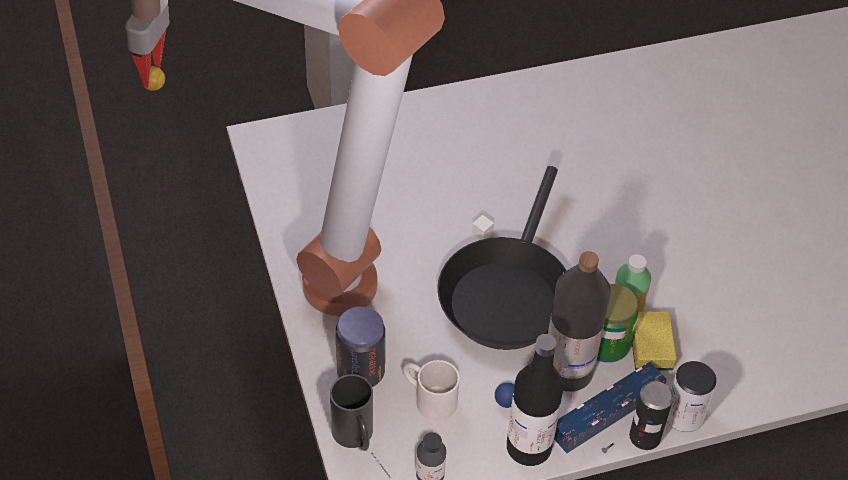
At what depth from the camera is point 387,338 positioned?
2.502 metres

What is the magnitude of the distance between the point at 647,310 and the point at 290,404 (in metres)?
1.009

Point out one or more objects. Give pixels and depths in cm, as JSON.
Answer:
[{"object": "can", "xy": [651, 415], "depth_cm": 228.9}]

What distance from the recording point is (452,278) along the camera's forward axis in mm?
2565

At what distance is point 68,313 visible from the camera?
3.381 metres

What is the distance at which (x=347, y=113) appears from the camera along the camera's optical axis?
214.2cm

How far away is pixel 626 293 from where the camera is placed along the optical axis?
2.419 m

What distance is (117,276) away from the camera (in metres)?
1.911

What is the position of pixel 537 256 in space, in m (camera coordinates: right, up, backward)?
(0.205, -0.030, -2.587)

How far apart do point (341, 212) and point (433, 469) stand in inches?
17.22

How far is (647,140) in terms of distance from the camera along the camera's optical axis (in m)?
2.816

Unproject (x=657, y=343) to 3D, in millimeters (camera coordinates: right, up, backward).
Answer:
(401, -178, -2468)

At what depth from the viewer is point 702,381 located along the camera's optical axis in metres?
2.318

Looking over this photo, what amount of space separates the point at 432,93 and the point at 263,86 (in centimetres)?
109.2

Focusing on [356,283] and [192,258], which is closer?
[356,283]

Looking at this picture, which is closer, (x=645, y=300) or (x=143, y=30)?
(x=143, y=30)

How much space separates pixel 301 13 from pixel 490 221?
0.726 meters

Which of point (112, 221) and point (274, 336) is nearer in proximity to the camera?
point (112, 221)
